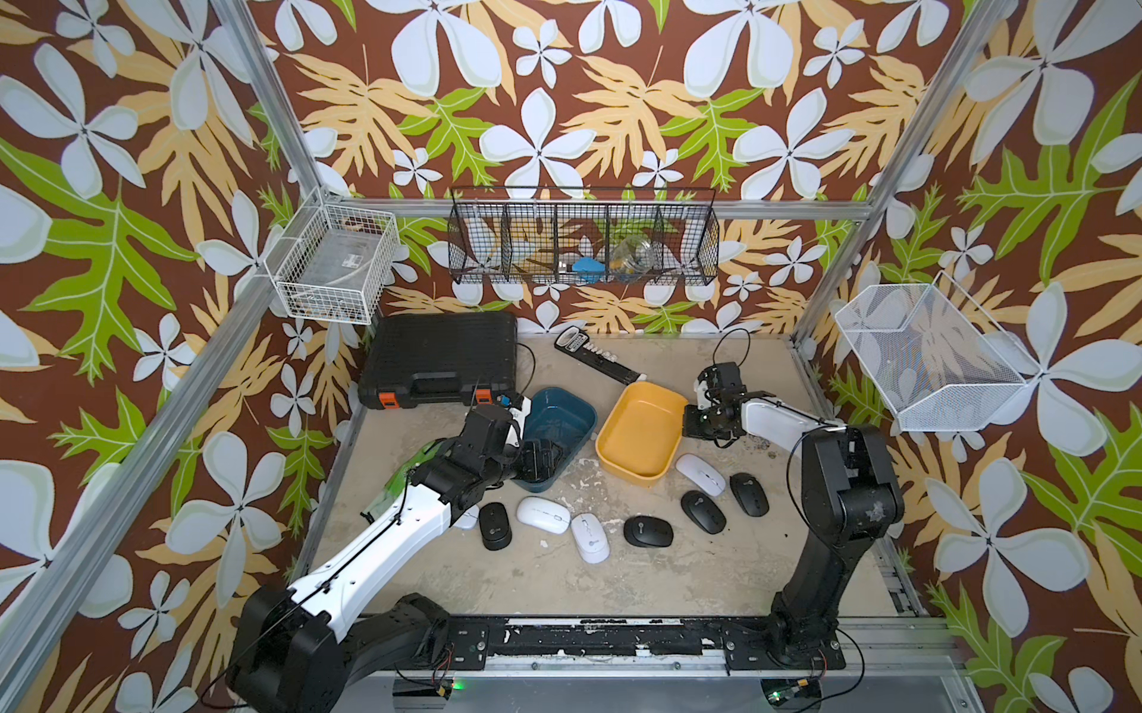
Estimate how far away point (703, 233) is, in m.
0.975
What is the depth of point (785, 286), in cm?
114.2
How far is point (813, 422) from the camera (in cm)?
59.7
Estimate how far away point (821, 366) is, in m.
1.188
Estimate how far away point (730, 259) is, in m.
1.071
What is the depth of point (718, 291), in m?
1.147
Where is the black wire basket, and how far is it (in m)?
(539, 235), 0.988 m
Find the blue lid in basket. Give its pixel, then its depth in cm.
(590, 270), 95.4 cm
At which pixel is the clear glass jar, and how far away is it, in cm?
(631, 261), 89.1 cm
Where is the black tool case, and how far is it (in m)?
(421, 357), 1.089 m
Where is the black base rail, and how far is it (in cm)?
(743, 643), 75.2 cm
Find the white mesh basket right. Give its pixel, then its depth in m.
(927, 351), 0.821 m
